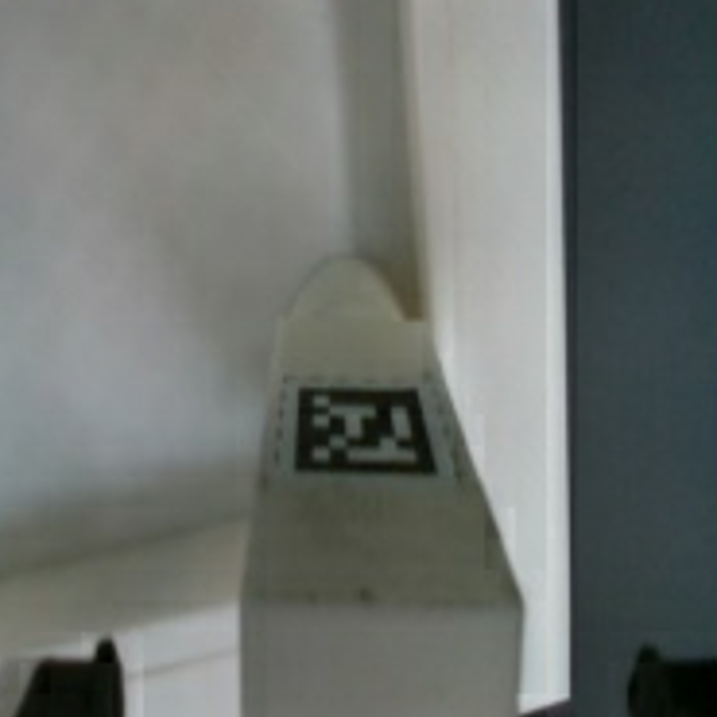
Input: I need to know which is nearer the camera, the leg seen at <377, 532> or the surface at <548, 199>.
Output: The leg seen at <377, 532>.
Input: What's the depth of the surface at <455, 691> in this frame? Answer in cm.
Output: 6.7 cm.
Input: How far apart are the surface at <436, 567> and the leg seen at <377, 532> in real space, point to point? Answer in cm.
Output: 0.8 cm.
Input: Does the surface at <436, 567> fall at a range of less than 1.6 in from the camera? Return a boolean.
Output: False
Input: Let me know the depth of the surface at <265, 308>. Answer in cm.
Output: 15.0 cm.
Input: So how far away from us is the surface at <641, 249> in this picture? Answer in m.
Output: 0.157 m.
